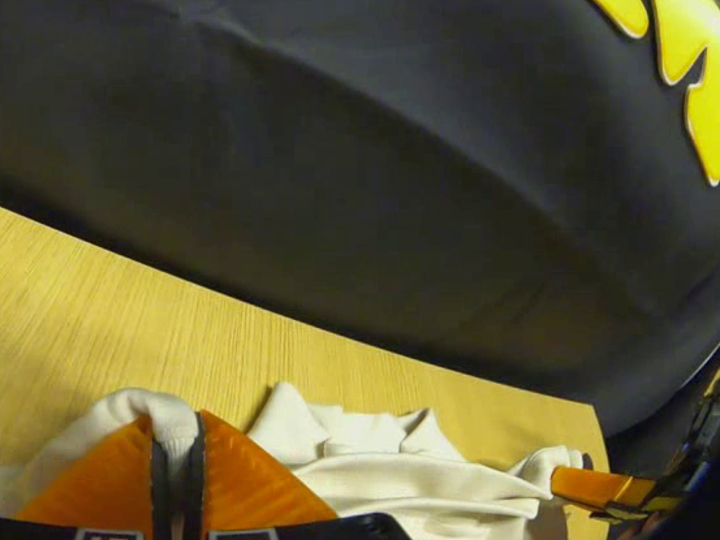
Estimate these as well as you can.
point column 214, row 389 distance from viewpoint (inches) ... 10.4
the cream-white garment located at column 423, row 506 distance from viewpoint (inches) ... 9.9
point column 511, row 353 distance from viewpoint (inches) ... 15.7
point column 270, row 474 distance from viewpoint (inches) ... 4.1
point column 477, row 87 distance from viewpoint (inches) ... 8.3
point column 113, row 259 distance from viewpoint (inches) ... 10.7
